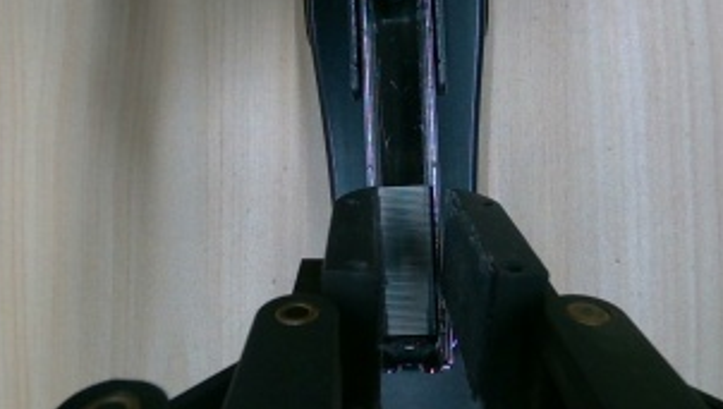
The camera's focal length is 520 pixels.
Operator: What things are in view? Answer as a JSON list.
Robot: ["stapler", "strip of staples", "black gripper jaws", "pale wood-grain surface"]
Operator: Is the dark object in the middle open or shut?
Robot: It is open, with its long inner channel showing.
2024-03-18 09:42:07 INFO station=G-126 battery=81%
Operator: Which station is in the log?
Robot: G-126
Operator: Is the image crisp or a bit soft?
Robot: The image is a bit soft, with little detail in the dark areas.
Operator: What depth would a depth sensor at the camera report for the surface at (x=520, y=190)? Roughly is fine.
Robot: The estimated depth of the surface at (x=520, y=190) from the camera is 16 cm.
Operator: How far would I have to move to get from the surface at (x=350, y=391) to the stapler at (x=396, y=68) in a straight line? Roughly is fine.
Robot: A straight line from the surface at (x=350, y=391) to the stapler at (x=396, y=68) would be 6 cm long.
